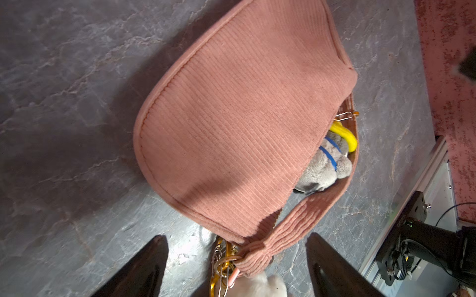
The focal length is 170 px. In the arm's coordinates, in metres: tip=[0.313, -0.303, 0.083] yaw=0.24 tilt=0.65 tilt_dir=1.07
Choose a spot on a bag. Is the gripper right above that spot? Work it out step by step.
Bag: pixel (244, 123)
Where the gripper would land: (211, 214)
Gap right in the image ≈ 0.024 m
Gap up in the image ≈ 0.069 m
Image right, in the arm's axes = (cos(yaw), sin(yaw)) = (cos(0.24), sin(0.24)) = (0.971, 0.238)
Image up, in the arm's axes = (-sin(yaw), cos(yaw)) = (-0.238, 0.971)
Move = gap right * image right + gap up * image up = 0.024 * (0.971, 0.238) + 0.069 * (-0.238, 0.971) = (0.007, 0.073) m
Goal = tip + move = (0.313, -0.303) + (0.007, 0.073) = (0.320, -0.230) m
Length of the move = sqrt(0.007^2 + 0.073^2) = 0.073 m
Lined up (within 0.02 m)? 0.073 >= 0.02, so no
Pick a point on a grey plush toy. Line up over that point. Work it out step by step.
Grey plush toy: pixel (324, 167)
Where the gripper would land: (211, 214)
Gap right in the image ≈ 0.099 m
Gap up in the image ≈ 0.033 m
Image right, in the arm's axes = (cos(yaw), sin(yaw)) = (cos(0.24), sin(0.24)) = (0.971, 0.238)
Image up, in the arm's axes = (-sin(yaw), cos(yaw)) = (-0.238, 0.971)
Move = gap right * image right + gap up * image up = 0.099 * (0.971, 0.238) + 0.033 * (-0.238, 0.971) = (0.088, 0.056) m
Goal = tip + move = (0.313, -0.303) + (0.088, 0.056) = (0.401, -0.247) m
Length of the move = sqrt(0.088^2 + 0.056^2) = 0.104 m
Lined up before moving (within 0.02 m)? 0.104 >= 0.02, so no
